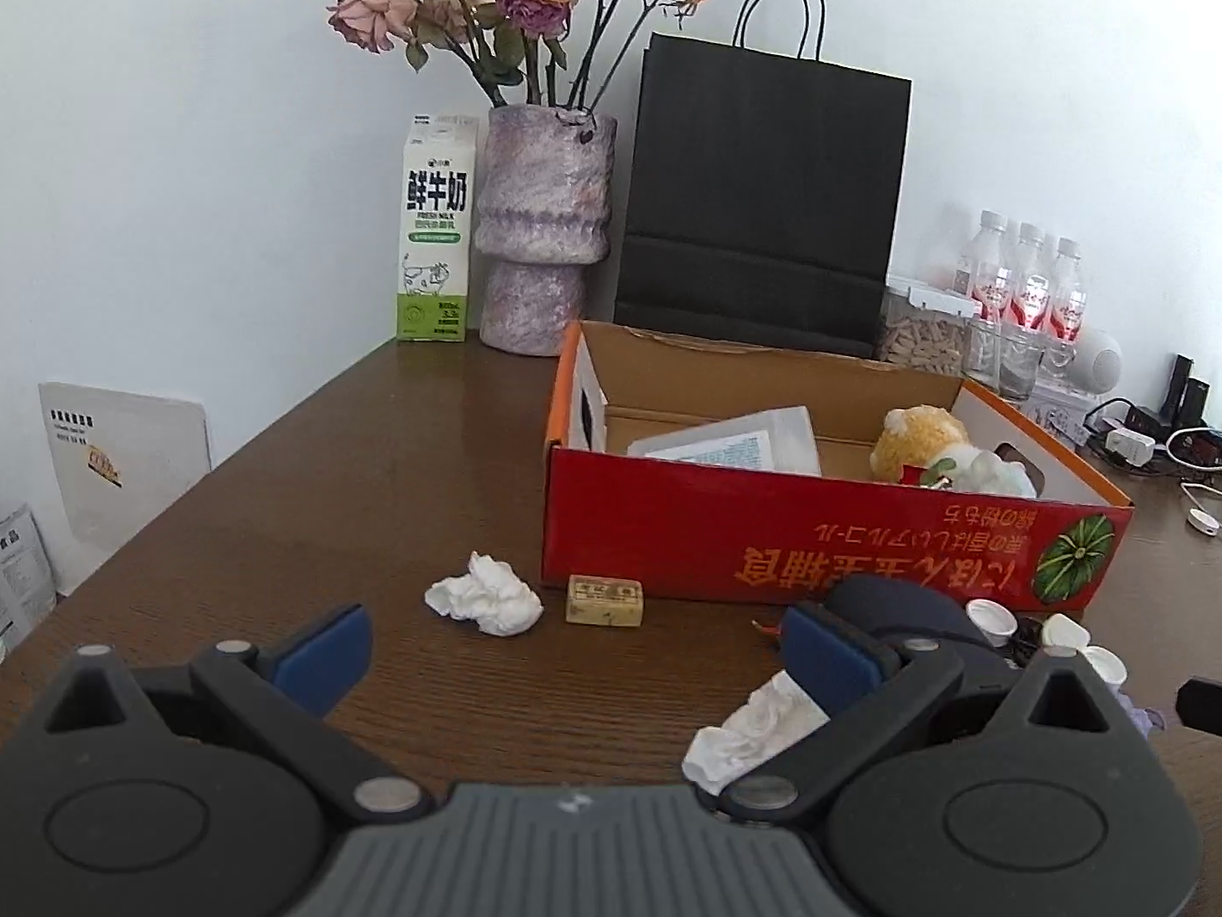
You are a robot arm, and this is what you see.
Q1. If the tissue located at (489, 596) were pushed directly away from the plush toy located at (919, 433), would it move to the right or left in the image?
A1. Left

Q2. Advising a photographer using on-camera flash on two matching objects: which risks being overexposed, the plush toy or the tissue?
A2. The tissue

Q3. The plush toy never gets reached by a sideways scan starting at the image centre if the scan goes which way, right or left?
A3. Left

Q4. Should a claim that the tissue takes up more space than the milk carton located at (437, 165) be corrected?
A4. Yes

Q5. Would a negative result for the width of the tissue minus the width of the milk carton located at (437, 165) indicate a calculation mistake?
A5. No

